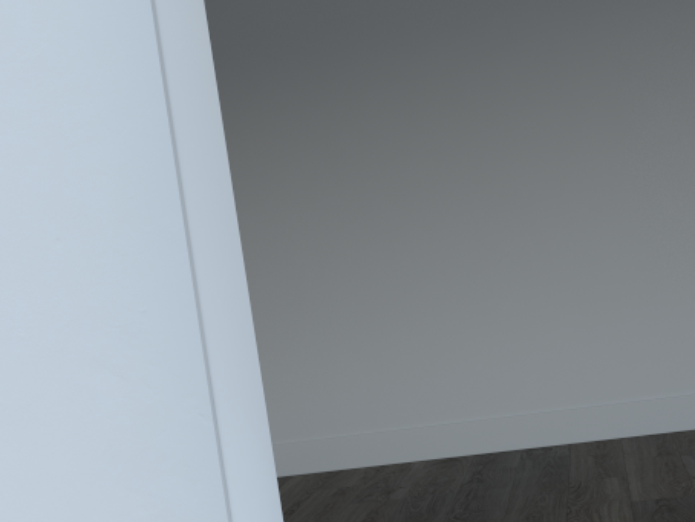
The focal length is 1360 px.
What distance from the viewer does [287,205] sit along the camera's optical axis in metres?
8.20

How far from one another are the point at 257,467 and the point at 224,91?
5969 millimetres

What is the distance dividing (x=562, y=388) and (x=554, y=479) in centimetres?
113

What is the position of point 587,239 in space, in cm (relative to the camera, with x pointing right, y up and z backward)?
(136, 13, -791)

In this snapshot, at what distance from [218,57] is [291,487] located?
2.61 m

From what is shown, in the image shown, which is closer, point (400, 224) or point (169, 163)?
point (169, 163)

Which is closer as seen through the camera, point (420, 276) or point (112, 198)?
point (112, 198)

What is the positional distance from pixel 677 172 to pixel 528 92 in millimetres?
937

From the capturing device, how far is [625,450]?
747 cm

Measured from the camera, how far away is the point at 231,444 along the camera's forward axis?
234 centimetres

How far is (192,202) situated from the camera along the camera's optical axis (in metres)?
2.31

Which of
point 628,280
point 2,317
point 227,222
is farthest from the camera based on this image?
point 628,280

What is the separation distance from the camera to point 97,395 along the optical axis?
266cm

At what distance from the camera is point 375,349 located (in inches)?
320

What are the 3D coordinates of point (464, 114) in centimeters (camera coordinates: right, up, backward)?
(68, 86, -801)

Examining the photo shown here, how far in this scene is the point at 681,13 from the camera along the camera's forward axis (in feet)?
25.6

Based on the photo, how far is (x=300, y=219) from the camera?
8.19m

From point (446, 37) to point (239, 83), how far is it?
50.4 inches

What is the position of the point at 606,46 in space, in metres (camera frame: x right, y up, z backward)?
(1.48, 1.23, -7.86)

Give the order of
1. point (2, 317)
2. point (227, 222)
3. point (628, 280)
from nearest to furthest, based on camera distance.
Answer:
point (227, 222), point (2, 317), point (628, 280)

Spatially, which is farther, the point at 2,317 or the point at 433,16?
the point at 433,16

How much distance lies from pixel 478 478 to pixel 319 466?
1273 millimetres

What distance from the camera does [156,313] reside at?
8.66ft
